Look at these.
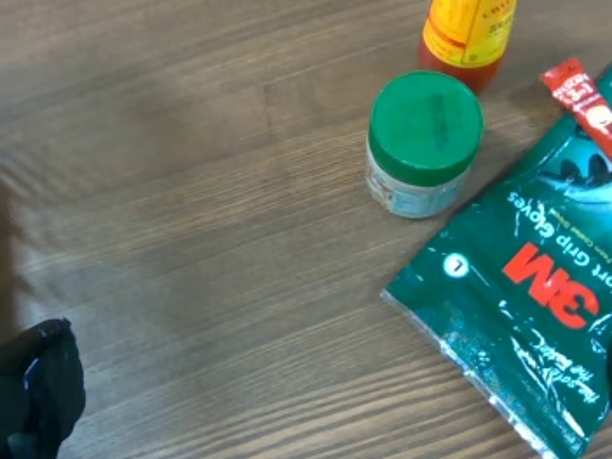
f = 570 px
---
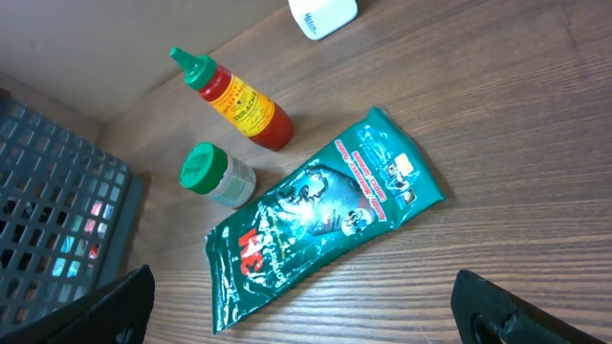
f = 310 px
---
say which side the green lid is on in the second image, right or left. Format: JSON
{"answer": "left"}
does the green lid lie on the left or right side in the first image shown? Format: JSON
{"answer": "right"}
